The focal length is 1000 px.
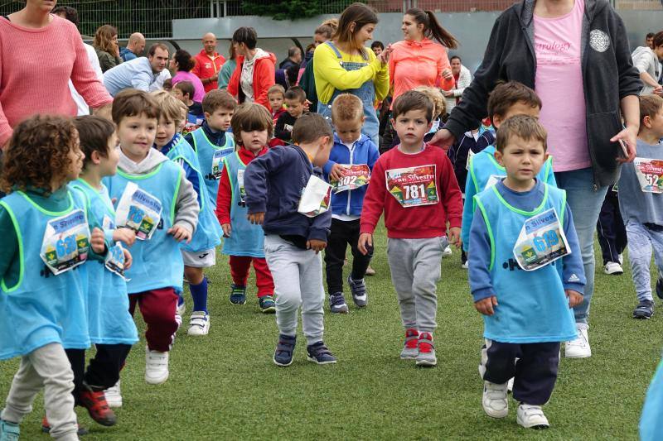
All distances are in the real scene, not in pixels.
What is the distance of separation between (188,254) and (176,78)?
6.99 m

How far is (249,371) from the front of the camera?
584 cm

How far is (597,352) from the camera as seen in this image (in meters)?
6.11

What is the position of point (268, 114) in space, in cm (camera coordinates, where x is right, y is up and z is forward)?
(-46, 79, 738)

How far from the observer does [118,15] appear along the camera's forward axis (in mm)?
27750

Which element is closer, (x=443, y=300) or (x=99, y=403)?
(x=99, y=403)

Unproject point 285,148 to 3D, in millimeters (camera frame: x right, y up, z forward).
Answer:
(-278, 436, 6027)

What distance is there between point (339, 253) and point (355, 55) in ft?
7.19

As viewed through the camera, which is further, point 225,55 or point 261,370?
point 225,55

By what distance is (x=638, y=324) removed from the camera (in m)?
7.02

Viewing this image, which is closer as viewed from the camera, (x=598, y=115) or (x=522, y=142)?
(x=522, y=142)

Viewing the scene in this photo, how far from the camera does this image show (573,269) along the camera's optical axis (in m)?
4.66

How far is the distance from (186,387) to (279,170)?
4.61 feet

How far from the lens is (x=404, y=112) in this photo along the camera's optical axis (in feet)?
19.2

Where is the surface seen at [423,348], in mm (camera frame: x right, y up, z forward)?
(534, -749, 5816)

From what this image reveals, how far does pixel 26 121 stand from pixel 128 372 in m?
2.08

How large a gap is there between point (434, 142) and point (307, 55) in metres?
9.37

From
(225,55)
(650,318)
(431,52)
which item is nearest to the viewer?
(650,318)

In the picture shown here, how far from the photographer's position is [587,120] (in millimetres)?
5434

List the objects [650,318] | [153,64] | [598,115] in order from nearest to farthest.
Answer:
1. [598,115]
2. [650,318]
3. [153,64]

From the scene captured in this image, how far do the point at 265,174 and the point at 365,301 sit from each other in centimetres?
224

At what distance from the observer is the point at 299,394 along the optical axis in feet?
17.3

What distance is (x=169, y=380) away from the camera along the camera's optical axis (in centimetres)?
562
